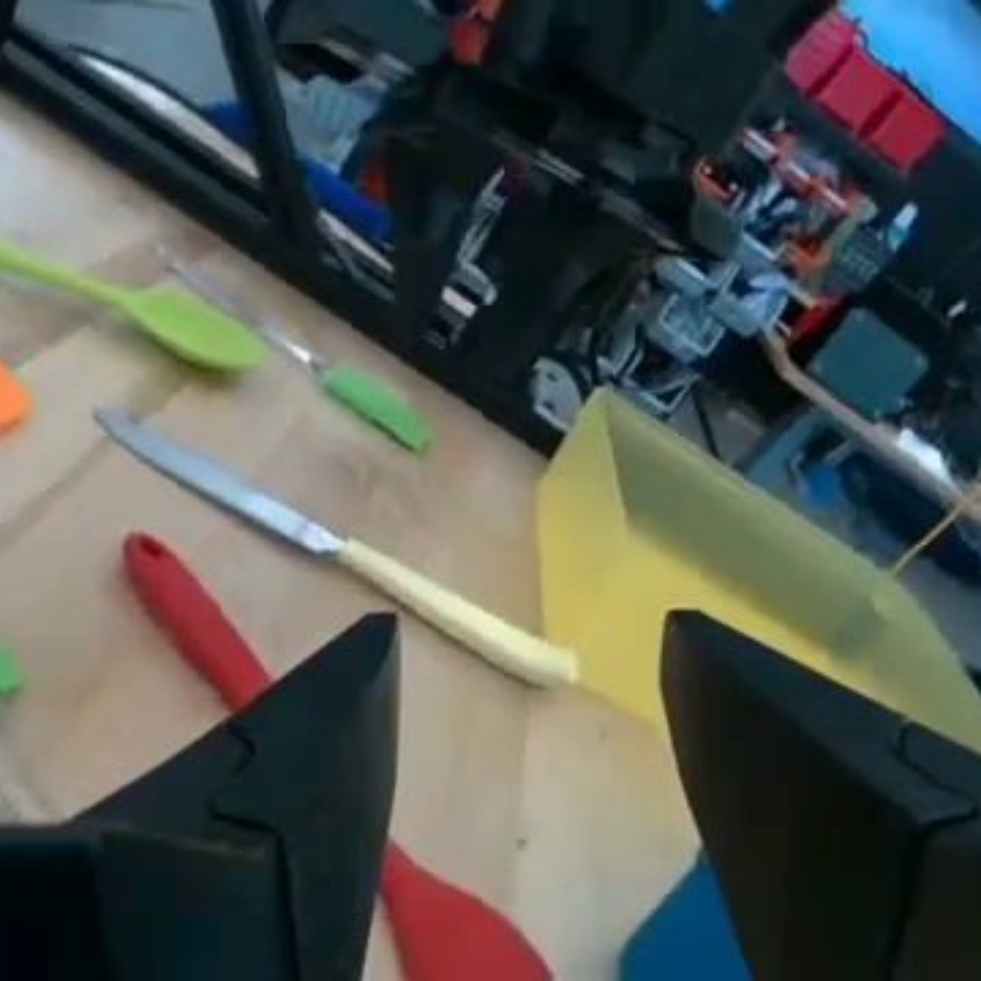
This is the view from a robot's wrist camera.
> what in-plane offset gets the end effector aligned with the cream-handled knife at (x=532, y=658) in the wrist cam view
(in cm)
The end effector points straight at the cream-handled knife after shifting 2.5 cm right and 13.3 cm down.
> How close are the fingertips to the red spoon, distance-wise? (in cm)
The Euclidean distance from the gripper fingertips to the red spoon is 17.3 cm.
> What's the along-axis gap between the gripper tips and the cream-handled knife? (in cm)
Along the tool axis, the cream-handled knife sits beyond the tool tip by 21.6 cm.
